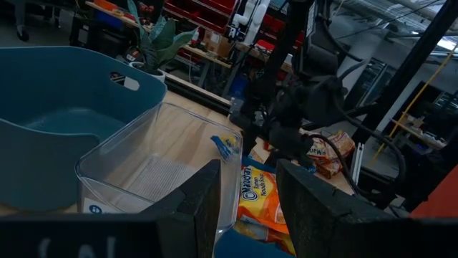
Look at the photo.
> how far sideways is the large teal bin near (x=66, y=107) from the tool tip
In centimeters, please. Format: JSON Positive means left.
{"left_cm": 31.3}
